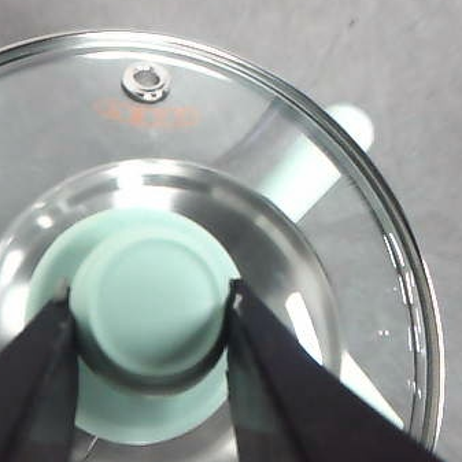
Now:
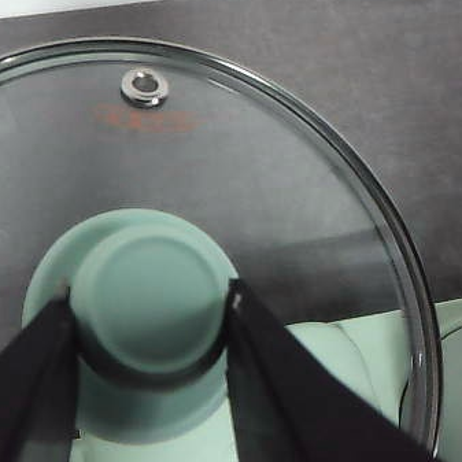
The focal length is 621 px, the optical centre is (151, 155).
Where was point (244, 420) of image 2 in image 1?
on the gripper
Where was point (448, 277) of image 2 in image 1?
hidden
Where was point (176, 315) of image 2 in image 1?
moved
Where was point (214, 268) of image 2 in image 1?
moved
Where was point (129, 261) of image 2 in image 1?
moved
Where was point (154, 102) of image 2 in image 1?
moved
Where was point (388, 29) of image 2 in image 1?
out of view
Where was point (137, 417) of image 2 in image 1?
moved
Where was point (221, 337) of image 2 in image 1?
on the gripper
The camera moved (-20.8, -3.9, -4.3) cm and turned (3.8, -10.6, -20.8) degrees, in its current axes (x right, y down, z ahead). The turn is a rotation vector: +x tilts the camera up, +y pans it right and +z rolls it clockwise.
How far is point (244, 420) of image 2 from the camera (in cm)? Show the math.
Match in image 1: it moves with the camera, so can't triangulate
Estimated depth ≈ 8.7 cm
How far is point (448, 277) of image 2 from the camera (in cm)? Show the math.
Match in image 1: hidden, so can't triangulate
Estimated depth ≈ 47.3 cm
